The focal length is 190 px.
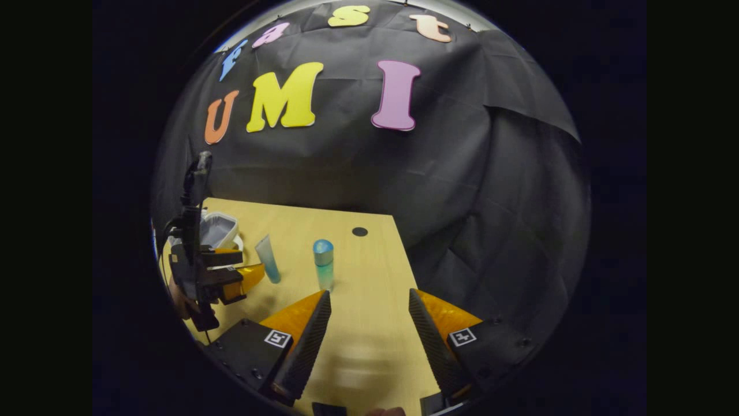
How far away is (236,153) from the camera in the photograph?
0.64 metres

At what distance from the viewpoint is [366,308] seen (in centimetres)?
40.9

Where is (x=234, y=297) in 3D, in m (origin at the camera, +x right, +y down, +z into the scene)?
(-0.194, 0.119, 0.207)

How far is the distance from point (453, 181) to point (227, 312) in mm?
955

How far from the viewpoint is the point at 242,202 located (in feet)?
2.56

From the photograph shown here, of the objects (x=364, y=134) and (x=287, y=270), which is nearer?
(x=287, y=270)

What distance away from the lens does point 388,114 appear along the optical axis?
1.940 ft

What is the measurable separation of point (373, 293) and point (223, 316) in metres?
0.39

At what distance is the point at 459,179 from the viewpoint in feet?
2.47

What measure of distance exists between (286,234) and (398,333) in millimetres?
505

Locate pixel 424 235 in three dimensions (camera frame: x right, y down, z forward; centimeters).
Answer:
(28.3, 5.3, 91.6)

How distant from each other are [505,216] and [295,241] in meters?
0.83

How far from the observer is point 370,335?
0.34m

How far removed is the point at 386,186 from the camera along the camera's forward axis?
767mm

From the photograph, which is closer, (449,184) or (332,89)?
(332,89)

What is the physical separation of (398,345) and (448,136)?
81.7 cm

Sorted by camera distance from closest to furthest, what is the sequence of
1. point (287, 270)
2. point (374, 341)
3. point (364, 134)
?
point (374, 341)
point (287, 270)
point (364, 134)

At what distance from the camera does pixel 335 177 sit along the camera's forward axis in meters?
0.73

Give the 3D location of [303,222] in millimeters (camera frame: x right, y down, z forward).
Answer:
(-245, -15, 708)

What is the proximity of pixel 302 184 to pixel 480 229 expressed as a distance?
830 mm

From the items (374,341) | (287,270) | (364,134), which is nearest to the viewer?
(374,341)

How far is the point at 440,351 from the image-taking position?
2.67 inches
